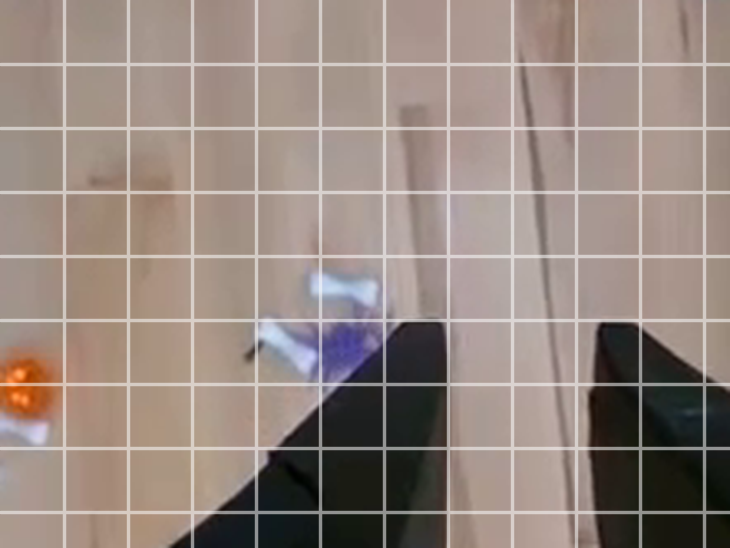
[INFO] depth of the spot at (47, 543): 415 mm
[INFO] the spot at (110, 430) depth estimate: 406 mm
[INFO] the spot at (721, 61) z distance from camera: 343 mm
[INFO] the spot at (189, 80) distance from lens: 394 mm
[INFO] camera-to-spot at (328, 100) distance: 380 mm
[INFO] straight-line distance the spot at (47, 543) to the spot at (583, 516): 199 mm
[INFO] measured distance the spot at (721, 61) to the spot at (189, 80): 189 mm
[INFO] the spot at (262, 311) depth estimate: 389 mm
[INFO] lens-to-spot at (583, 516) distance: 361 mm
